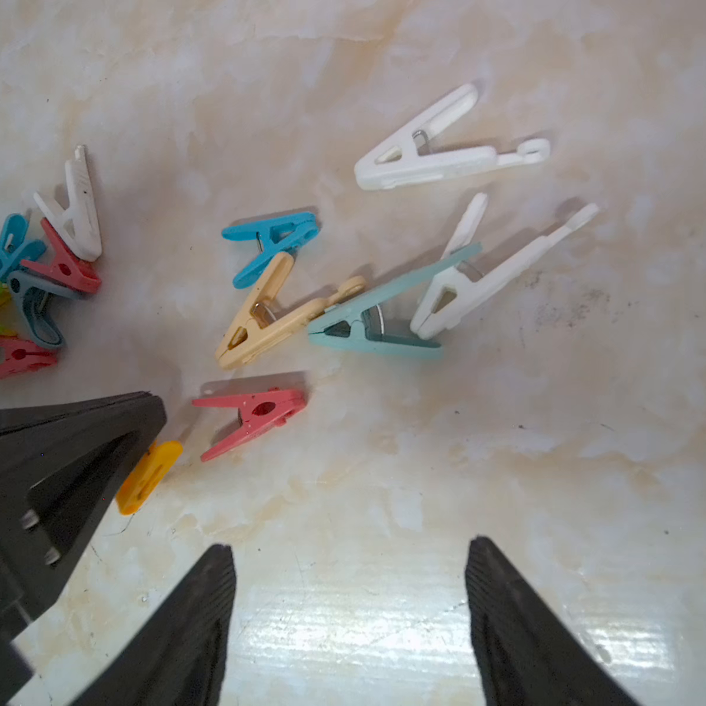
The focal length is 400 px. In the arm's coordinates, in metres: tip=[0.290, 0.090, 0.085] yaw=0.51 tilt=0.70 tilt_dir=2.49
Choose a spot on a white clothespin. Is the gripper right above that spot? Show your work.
White clothespin: pixel (432, 317)
Spot straight below the gripper: (416, 503)
Offset right in the image ≈ 0.011 m
Offset up in the image ≈ 0.073 m
Image right, in the arm's axes = (cos(yaw), sin(yaw)) = (cos(0.51), sin(0.51)) = (0.873, 0.488)
Image up, in the arm's axes = (-sin(yaw), cos(yaw)) = (-0.488, 0.873)
Move = offset right × image right + offset up × image up = 0.011 × (0.873, 0.488) + 0.073 × (-0.488, 0.873) = (-0.026, 0.069) m
Target = tip + move = (0.290, 0.090) + (-0.026, 0.069) = (0.264, 0.159) m
Length of the move = √((-0.026)² + 0.069²) = 0.074 m
Lined up (within 0.02 m)? 0.074 ≥ 0.02, so no
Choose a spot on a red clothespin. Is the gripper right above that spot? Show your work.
Red clothespin: pixel (267, 408)
Spot straight below the gripper: (416, 503)
Offset right in the image ≈ -0.070 m
Offset up in the image ≈ 0.038 m
Image right, in the arm's axes = (cos(yaw), sin(yaw)) = (cos(0.51), sin(0.51)) = (0.873, 0.488)
Image up, in the arm's axes = (-sin(yaw), cos(yaw)) = (-0.488, 0.873)
Move = offset right × image right + offset up × image up = -0.070 × (0.873, 0.488) + 0.038 × (-0.488, 0.873) = (-0.080, -0.001) m
Target = tip + move = (0.290, 0.090) + (-0.080, -0.001) = (0.210, 0.089) m
Length of the move = √((-0.080)² + (-0.001)²) = 0.080 m
Lined up (within 0.02 m)? 0.080 ≥ 0.02, so no
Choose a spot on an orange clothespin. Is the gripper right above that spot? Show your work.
Orange clothespin: pixel (260, 329)
Spot straight below the gripper: (416, 503)
Offset right in the image ≈ -0.070 m
Offset up in the image ≈ 0.072 m
Image right, in the arm's axes = (cos(yaw), sin(yaw)) = (cos(0.51), sin(0.51)) = (0.873, 0.488)
Image up, in the arm's axes = (-sin(yaw), cos(yaw)) = (-0.488, 0.873)
Move = offset right × image right + offset up × image up = -0.070 × (0.873, 0.488) + 0.072 × (-0.488, 0.873) = (-0.096, 0.029) m
Target = tip + move = (0.290, 0.090) + (-0.096, 0.029) = (0.194, 0.119) m
Length of the move = √((-0.096)² + 0.029²) = 0.100 m
Lined up (within 0.02 m)? 0.100 ≥ 0.02, so no
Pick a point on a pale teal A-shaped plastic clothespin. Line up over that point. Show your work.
Pale teal A-shaped plastic clothespin: pixel (350, 329)
Spot straight below the gripper: (416, 503)
Offset right in the image ≈ -0.026 m
Offset up in the image ≈ 0.071 m
Image right, in the arm's axes = (cos(yaw), sin(yaw)) = (cos(0.51), sin(0.51)) = (0.873, 0.488)
Image up, in the arm's axes = (-sin(yaw), cos(yaw)) = (-0.488, 0.873)
Move = offset right × image right + offset up × image up = -0.026 × (0.873, 0.488) + 0.071 × (-0.488, 0.873) = (-0.057, 0.049) m
Target = tip + move = (0.290, 0.090) + (-0.057, 0.049) = (0.233, 0.139) m
Length of the move = √((-0.057)² + 0.049²) = 0.075 m
Lined up to begin with (within 0.02 m)? 0.075 ≥ 0.02, so no
